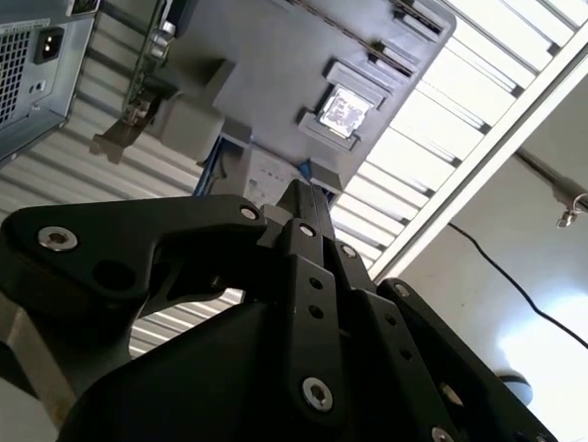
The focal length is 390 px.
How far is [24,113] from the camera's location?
0.968 feet

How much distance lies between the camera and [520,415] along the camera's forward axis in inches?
3.31

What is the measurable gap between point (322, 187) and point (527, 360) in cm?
195.4

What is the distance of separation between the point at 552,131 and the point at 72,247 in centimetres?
146.7

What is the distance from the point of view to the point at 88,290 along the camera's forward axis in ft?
0.207

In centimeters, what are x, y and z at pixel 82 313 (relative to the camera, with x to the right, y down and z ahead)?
(-3.5, 1.5, 6.4)

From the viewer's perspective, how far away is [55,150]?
36.5cm

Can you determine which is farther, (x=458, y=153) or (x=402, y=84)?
(x=458, y=153)

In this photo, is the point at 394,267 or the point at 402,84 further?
the point at 394,267

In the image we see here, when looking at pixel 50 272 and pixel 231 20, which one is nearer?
pixel 50 272

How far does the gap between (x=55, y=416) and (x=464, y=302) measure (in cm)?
175.5

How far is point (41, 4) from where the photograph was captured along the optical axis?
221 mm

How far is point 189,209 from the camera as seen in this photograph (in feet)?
0.320

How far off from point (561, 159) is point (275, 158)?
1294mm

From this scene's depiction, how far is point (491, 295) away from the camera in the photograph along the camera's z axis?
1.610 meters

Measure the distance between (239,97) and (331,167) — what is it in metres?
0.107

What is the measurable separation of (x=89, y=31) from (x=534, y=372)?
7.366 ft

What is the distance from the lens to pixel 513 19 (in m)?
0.314

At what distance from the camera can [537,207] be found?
4.515 feet

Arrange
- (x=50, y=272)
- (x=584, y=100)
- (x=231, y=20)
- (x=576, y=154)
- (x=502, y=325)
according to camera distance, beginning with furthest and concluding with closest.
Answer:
1. (x=502, y=325)
2. (x=576, y=154)
3. (x=584, y=100)
4. (x=231, y=20)
5. (x=50, y=272)

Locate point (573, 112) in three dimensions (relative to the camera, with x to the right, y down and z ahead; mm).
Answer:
(856, -332, 1197)

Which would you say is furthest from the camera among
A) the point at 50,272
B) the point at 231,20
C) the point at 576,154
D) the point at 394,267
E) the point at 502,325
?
the point at 502,325

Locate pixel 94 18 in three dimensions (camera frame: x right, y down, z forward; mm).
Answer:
(-158, -161, 303)
